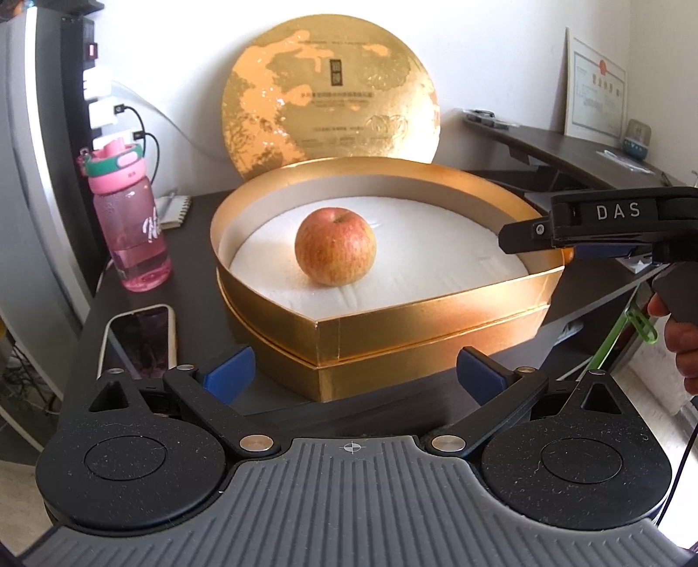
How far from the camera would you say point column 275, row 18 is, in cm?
Close to 41.6 cm.
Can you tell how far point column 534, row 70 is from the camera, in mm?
About 615 mm from the camera.
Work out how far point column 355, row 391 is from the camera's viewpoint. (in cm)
It's about 24.0 cm away.
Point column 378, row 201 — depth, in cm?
48.7 cm.
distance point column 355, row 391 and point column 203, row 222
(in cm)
Just about 37.3 cm.
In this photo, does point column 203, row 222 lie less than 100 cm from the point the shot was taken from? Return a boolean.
true
